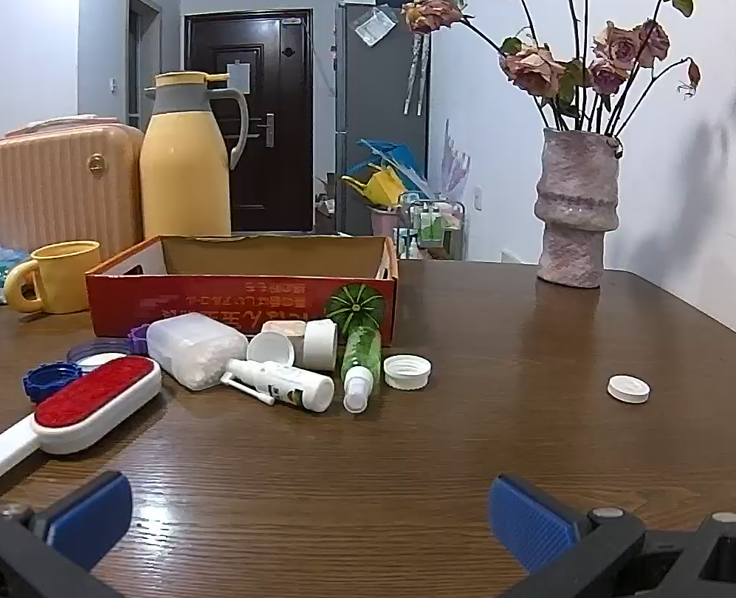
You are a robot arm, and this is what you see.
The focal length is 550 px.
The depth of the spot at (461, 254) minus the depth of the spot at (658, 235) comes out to one hundred fifty-four centimetres.
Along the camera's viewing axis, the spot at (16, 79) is two hundred fifty-three centimetres out.
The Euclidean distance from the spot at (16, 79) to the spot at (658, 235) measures three hundred twenty-three centimetres.
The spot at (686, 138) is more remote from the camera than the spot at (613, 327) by fourteen centimetres.
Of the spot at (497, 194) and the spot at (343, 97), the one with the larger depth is the spot at (343, 97).
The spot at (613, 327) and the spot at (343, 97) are two hundred ninety centimetres apart.
